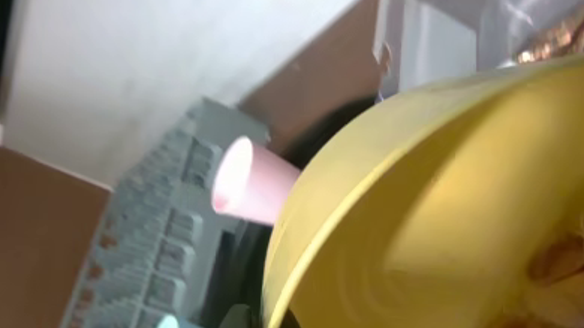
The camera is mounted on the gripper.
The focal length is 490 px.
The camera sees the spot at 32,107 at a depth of 96 centimetres.
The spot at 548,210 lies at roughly 14 centimetres from the camera.
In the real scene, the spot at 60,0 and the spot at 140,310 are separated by 46 centimetres, point to point.
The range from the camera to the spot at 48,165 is 118 centimetres.
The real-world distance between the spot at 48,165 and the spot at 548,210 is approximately 125 centimetres.
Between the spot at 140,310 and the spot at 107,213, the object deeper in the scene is the spot at 107,213.
